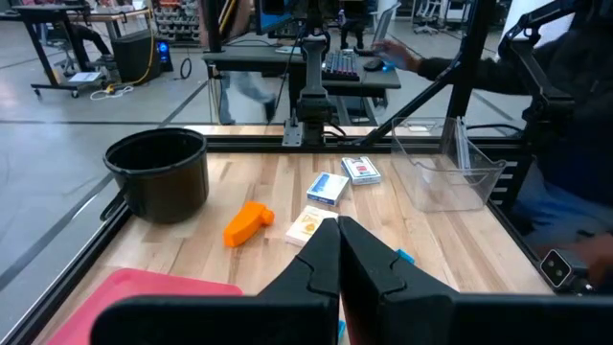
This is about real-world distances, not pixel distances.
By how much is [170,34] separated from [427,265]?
6013 millimetres

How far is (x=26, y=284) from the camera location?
1.476 m

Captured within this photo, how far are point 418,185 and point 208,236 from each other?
0.409m

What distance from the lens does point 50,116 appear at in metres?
3.134

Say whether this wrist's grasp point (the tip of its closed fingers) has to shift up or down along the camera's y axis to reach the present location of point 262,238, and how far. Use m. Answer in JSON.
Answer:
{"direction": "down", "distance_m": 0.093}

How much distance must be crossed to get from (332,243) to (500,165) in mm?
596

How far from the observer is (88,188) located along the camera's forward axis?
212.0 centimetres

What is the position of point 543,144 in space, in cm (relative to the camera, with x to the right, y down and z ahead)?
(60.6, -8.0, 79.5)

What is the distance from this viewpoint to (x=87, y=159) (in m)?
2.441

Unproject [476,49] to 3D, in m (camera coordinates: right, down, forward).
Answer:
(0.370, -0.278, 0.680)

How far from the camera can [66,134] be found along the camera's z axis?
2791 mm

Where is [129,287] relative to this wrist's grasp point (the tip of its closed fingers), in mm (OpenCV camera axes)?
(-252, 131, 305)

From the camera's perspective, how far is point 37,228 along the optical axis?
178.7 cm

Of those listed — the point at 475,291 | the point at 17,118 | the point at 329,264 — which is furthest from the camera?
the point at 17,118

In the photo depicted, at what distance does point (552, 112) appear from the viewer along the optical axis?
2.359 ft

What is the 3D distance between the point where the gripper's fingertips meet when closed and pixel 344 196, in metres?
0.558

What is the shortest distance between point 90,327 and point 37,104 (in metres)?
4.158

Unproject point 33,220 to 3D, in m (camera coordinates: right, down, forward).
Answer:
(-1.655, 0.273, 1.841)

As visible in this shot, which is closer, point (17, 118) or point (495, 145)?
point (495, 145)

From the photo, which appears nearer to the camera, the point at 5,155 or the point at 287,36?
the point at 287,36

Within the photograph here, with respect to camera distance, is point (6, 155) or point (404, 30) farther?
point (404, 30)

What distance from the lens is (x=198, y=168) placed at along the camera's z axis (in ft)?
1.830

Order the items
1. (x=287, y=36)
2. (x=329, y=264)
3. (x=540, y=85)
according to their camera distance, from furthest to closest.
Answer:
(x=287, y=36) > (x=540, y=85) > (x=329, y=264)

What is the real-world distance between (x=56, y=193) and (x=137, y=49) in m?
2.486

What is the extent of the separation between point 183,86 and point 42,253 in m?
2.768

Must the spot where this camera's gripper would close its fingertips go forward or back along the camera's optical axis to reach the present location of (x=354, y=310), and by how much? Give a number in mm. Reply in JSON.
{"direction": "back", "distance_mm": 30}

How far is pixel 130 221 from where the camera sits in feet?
1.934
